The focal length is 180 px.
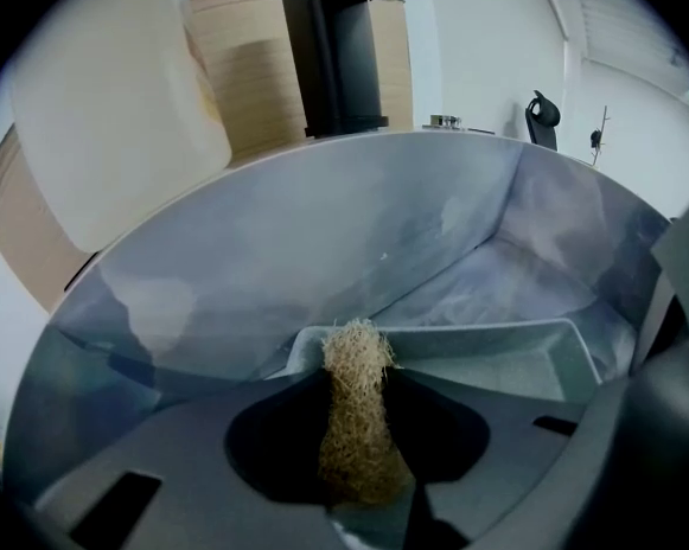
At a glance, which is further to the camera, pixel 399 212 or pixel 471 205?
pixel 471 205

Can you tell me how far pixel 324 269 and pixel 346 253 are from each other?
0.015 metres

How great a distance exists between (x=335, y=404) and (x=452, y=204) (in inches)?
6.21

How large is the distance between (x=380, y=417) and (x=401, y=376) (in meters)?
0.024

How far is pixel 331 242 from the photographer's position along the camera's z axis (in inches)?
3.43

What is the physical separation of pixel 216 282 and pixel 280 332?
0.167 feet

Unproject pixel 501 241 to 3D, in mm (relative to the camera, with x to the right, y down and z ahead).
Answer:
(218, -50, 199)

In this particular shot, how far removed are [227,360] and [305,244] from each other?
0.088 metres

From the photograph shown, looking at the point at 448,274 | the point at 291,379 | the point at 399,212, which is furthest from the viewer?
the point at 448,274

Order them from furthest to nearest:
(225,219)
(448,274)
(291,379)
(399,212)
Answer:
(448,274)
(399,212)
(291,379)
(225,219)

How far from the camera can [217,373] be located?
95mm

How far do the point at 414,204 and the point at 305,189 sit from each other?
0.221 ft

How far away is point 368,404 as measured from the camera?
7.7 cm

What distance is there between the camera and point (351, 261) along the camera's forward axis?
10.1 centimetres

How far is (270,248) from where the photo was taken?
0.073 meters

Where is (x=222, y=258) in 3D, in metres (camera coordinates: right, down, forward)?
(-0.049, -0.007, 0.064)

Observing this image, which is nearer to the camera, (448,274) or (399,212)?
(399,212)

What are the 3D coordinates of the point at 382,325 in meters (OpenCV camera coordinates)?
(0.032, 0.043, 0.146)

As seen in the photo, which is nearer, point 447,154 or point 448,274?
point 447,154

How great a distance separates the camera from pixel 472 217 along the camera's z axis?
14.7 cm

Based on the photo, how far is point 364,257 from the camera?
0.105 metres

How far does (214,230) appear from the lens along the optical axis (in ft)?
0.187

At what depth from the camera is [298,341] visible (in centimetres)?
10.6
